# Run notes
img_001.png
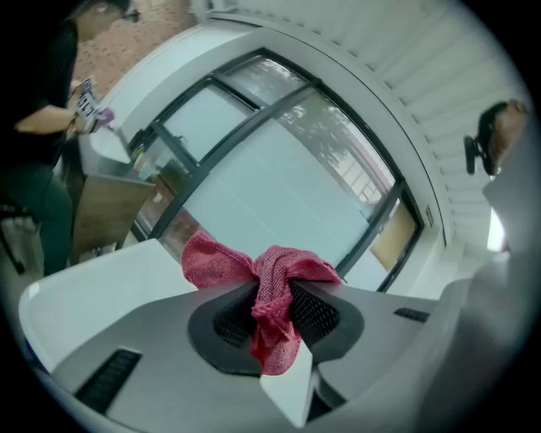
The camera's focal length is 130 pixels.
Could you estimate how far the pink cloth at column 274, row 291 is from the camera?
8.6 cm.
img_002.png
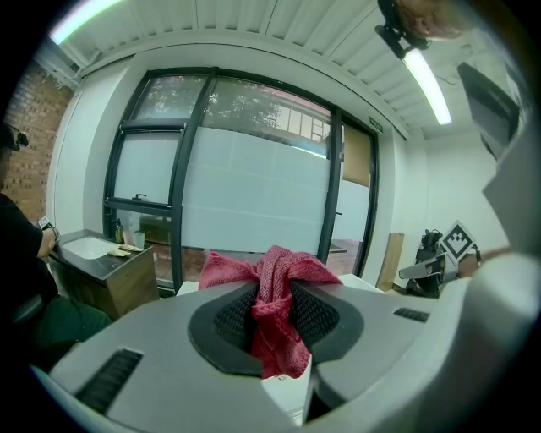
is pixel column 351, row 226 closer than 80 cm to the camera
No.
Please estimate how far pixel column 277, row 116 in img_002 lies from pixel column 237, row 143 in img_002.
56.0 cm.
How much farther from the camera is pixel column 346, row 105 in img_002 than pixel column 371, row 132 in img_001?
17.7 cm.
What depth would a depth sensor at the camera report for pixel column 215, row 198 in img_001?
106.1 cm.
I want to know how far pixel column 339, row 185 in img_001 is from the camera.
114.5 cm.
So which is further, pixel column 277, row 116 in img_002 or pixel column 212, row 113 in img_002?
Pixel column 277, row 116 in img_002.
